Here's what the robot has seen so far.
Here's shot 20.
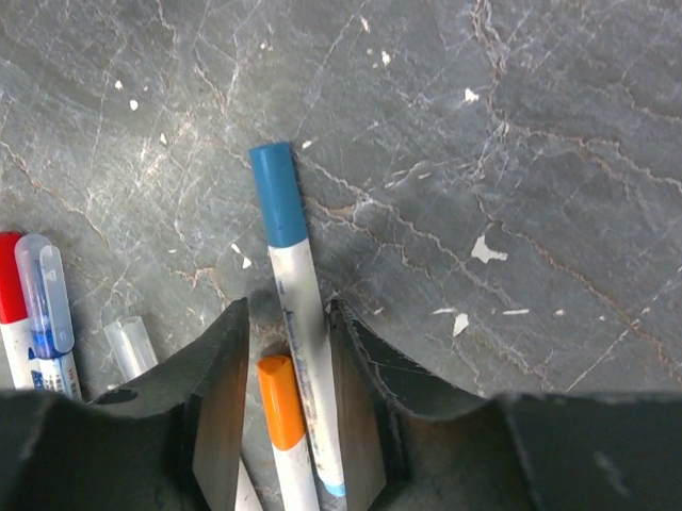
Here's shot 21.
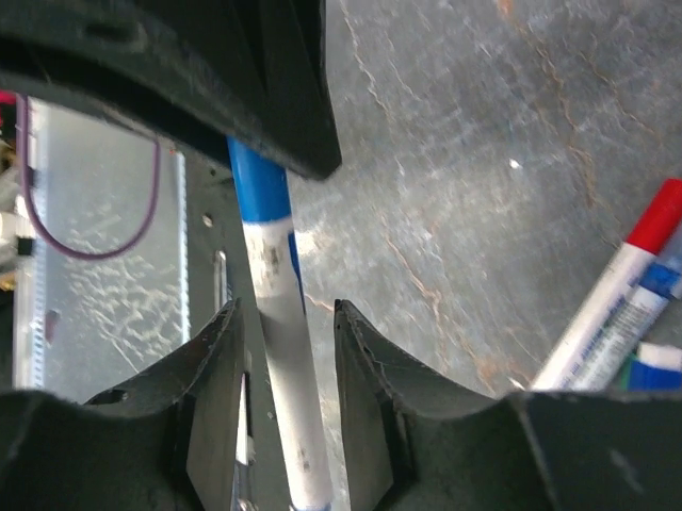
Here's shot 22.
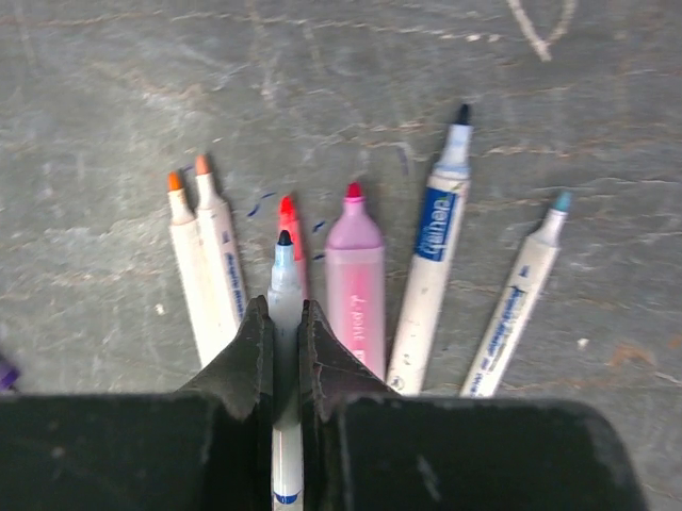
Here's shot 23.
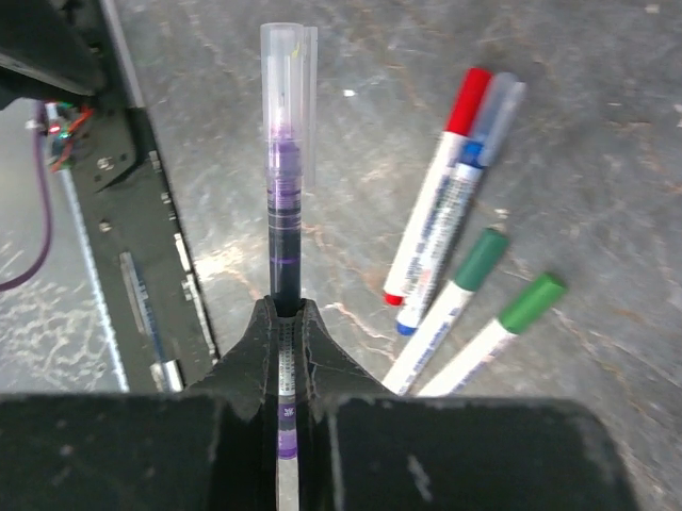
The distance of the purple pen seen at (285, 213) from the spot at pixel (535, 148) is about 14 centimetres.
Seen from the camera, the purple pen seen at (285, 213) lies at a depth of 13 centimetres.
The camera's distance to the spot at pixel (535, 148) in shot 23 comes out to 22 centimetres.
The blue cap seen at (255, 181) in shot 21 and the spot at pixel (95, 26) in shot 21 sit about 6 centimetres from each other.
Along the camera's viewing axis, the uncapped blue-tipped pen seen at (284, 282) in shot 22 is 13 centimetres out.
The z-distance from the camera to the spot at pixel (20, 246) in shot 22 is 19 centimetres.
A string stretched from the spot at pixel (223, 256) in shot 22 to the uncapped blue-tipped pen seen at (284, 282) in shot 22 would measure 6 centimetres.
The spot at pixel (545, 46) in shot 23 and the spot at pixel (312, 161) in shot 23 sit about 13 centimetres from each other.
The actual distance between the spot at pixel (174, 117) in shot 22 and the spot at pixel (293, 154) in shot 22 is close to 5 centimetres.
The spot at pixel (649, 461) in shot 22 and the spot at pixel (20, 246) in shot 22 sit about 31 centimetres from each other.
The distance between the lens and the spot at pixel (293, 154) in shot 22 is 18 centimetres.
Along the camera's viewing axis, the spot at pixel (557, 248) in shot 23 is 22 centimetres out.
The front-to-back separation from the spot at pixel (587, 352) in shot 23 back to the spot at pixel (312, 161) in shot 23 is 6 centimetres.
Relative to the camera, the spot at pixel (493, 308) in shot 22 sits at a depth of 21 centimetres.
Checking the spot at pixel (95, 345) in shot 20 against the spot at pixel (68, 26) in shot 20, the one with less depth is the spot at pixel (68, 26) in shot 20.
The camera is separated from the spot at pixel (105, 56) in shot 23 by 35 centimetres.
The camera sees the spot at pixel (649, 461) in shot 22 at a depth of 24 centimetres.
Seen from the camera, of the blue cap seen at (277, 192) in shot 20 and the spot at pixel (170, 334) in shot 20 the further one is the spot at pixel (170, 334) in shot 20.
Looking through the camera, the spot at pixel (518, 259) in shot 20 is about 15 centimetres away.
